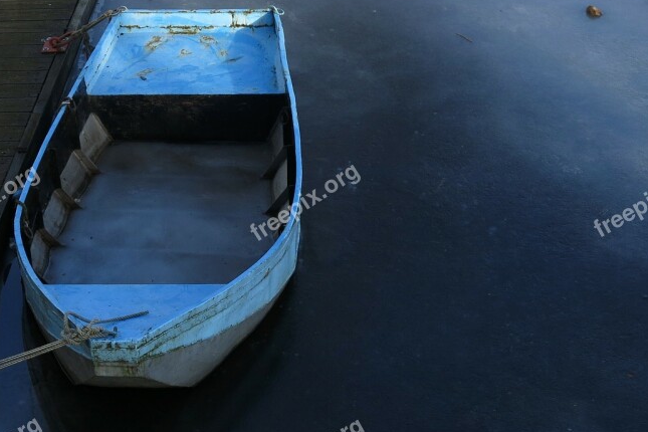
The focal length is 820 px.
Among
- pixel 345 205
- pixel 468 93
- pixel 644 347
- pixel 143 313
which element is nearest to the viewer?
pixel 143 313

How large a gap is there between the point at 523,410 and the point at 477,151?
10.1 feet

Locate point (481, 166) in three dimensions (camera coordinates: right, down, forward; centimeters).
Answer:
(155, -49, 800)

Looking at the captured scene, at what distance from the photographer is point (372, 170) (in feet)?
26.1

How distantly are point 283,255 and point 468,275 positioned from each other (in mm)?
1732

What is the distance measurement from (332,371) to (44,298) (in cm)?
215

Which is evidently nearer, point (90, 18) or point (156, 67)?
point (156, 67)

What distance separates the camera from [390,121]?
8.56 metres

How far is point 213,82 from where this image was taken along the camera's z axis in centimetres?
772

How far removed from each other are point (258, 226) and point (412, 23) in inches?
173

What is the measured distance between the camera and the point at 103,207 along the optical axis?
22.7 feet

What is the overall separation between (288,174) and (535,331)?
236 centimetres

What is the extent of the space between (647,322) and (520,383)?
4.25 feet

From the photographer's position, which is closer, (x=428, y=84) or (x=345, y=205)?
(x=345, y=205)

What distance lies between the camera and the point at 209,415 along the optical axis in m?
5.81

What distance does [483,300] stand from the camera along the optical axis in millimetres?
6694

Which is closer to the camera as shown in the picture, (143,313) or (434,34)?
(143,313)

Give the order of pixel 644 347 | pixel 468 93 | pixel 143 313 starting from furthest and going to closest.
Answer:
pixel 468 93 > pixel 644 347 > pixel 143 313

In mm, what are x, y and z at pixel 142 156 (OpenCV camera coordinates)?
(-1666, -547, 7511)

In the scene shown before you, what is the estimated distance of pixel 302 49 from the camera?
31.1ft

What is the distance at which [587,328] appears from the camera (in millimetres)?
6512

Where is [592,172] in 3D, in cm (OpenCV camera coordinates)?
(262, -43, 795)

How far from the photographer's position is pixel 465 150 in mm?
8200
